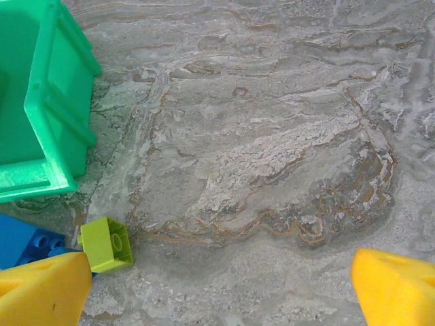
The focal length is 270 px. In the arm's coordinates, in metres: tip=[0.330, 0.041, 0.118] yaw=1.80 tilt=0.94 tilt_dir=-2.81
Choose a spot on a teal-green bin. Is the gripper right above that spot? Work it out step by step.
Teal-green bin: at (55, 115)
Spot straight below the gripper: (242, 282)
Error right in the image ≈ -0.123 m
Error up in the image ≈ 0.108 m
Image right, in the arm's axes = (cos(yaw), sin(yaw)) = (cos(1.80), sin(1.80)) = (-0.227, 0.974)
Image up, in the arm's axes = (-sin(yaw), cos(yaw)) = (-0.974, -0.227)
Move = error right × image right + error up × image up = -0.123 × (-0.227, 0.974) + 0.108 × (-0.974, -0.227) = (-0.077, -0.144) m
Goal = tip + move = (0.330, 0.041) + (-0.077, -0.144) = (0.253, -0.103) m
Length of the move = √((-0.077)² + (-0.144)²) = 0.163 m
Lined up (within 0.02 m)? 0.163 ≥ 0.02, so no
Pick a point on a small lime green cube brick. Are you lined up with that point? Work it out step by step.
Small lime green cube brick: at (106, 245)
Spot straight below the gripper: (242, 282)
Error right in the image ≈ -0.085 m
Error up in the image ≈ 0.022 m
Image right, in the arm's axes = (cos(yaw), sin(yaw)) = (cos(1.80), sin(1.80)) = (-0.227, 0.974)
Image up, in the arm's axes = (-sin(yaw), cos(yaw)) = (-0.974, -0.227)
Move = error right × image right + error up × image up = -0.085 × (-0.227, 0.974) + 0.022 × (-0.974, -0.227) = (-0.002, -0.088) m
Goal = tip + move = (0.330, 0.041) + (-0.002, -0.088) = (0.328, -0.047) m
Length of the move = √((-0.002)² + (-0.088)²) = 0.088 m
Lined up (within 0.02 m)? 0.088 ≥ 0.02, so no
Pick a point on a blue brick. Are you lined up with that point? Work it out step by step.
Blue brick: at (23, 240)
Spot straight below the gripper: (242, 282)
Error right in the image ≈ -0.147 m
Error up in the image ≈ 0.027 m
Image right, in the arm's axes = (cos(yaw), sin(yaw)) = (cos(1.80), sin(1.80)) = (-0.227, 0.974)
Image up, in the arm's axes = (-sin(yaw), cos(yaw)) = (-0.974, -0.227)
Move = error right × image right + error up × image up = -0.147 × (-0.227, 0.974) + 0.027 × (-0.974, -0.227) = (0.007, -0.149) m
Goal = tip + move = (0.330, 0.041) + (0.007, -0.149) = (0.337, -0.108) m
Length of the move = √(0.007² + (-0.149)²) = 0.149 m
Lined up (within 0.02 m)? 0.149 ≥ 0.02, so no
